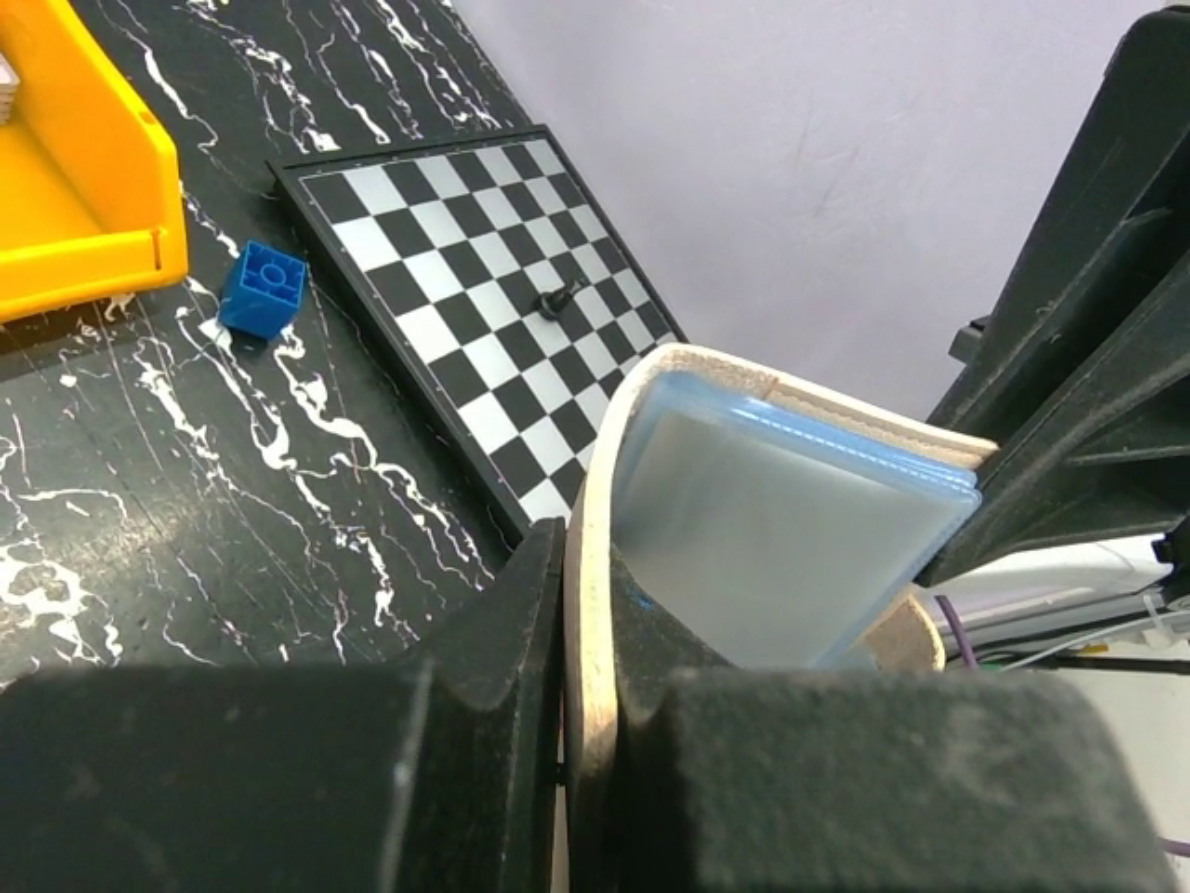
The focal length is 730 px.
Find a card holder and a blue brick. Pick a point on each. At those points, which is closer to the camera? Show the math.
Card holder: at (774, 525), depth: about 13.9 cm
Blue brick: at (266, 279), depth: about 39.2 cm
Comparison: 13.9 < 39.2
Answer: card holder
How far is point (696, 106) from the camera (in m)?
0.654
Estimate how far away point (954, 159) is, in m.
0.568
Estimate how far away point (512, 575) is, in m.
0.110
